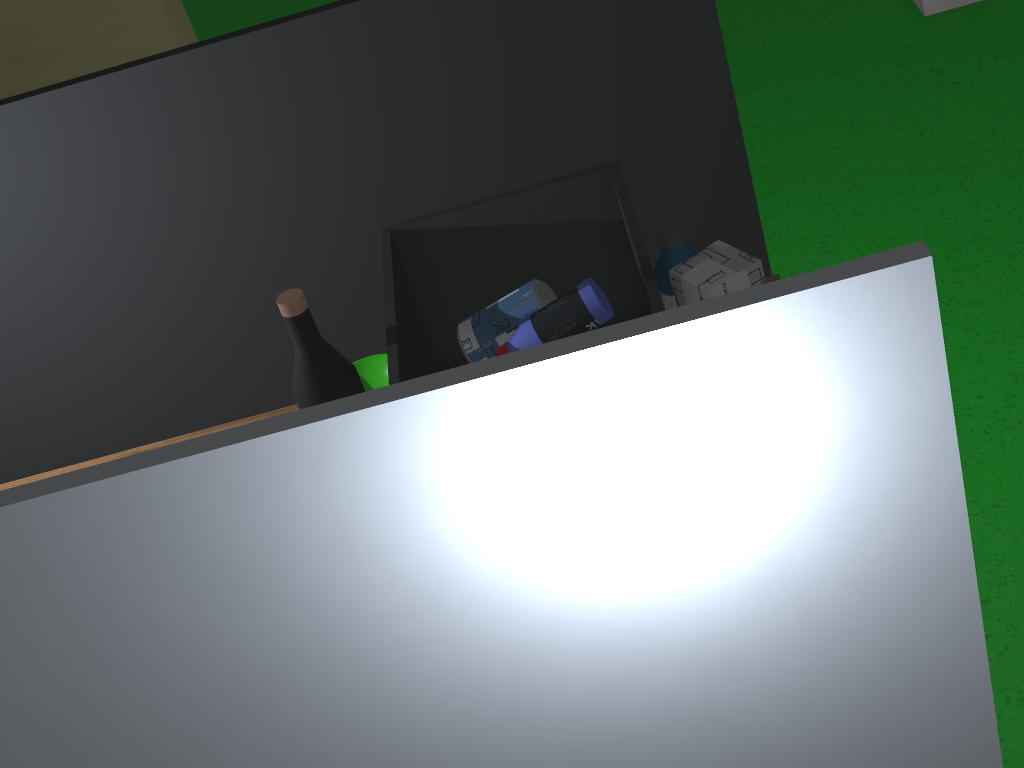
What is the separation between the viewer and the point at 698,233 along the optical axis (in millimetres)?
2256

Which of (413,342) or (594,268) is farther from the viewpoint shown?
(594,268)

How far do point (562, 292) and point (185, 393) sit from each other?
617 mm

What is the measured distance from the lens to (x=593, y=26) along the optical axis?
2.07 metres

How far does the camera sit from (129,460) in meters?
1.13

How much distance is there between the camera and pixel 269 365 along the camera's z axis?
2.32 meters

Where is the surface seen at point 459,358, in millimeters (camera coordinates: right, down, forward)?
(-68, -33, 2098)

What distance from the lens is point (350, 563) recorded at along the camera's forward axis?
1185mm

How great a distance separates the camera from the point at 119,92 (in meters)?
2.07

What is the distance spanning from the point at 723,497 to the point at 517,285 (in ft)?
2.96

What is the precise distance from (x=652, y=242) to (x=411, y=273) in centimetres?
40.3

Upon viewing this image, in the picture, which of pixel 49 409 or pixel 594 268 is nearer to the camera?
pixel 594 268

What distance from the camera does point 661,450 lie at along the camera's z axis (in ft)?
3.77

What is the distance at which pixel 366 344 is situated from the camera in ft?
7.60

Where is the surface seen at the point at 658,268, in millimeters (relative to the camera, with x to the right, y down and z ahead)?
(172, -136, 1917)

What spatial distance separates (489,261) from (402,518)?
89.2cm

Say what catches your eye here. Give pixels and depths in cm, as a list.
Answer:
- bottle (562, 318): 174.4 cm
